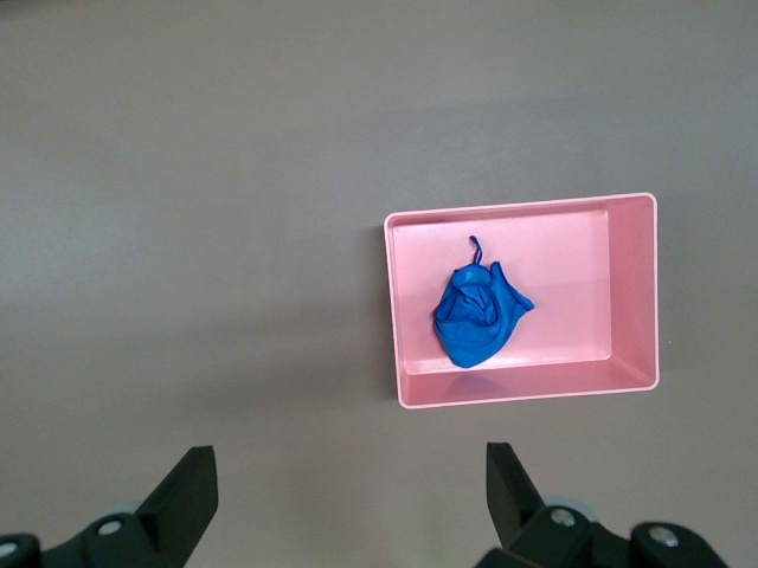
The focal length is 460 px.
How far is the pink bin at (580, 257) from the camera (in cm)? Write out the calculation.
Physical size: about 33.3 cm
Opposite edges: (392, 311), (656, 290)
Size in the image = sqrt((656 - 392)^2 + (311 - 290)^2) = 265 px
Distance from the camera = focal length * physical size / size in the image = 460 * 33.3 / 265 = 57.8 cm
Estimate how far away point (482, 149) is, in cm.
62.2
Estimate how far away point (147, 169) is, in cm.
63.3
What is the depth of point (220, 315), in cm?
65.5
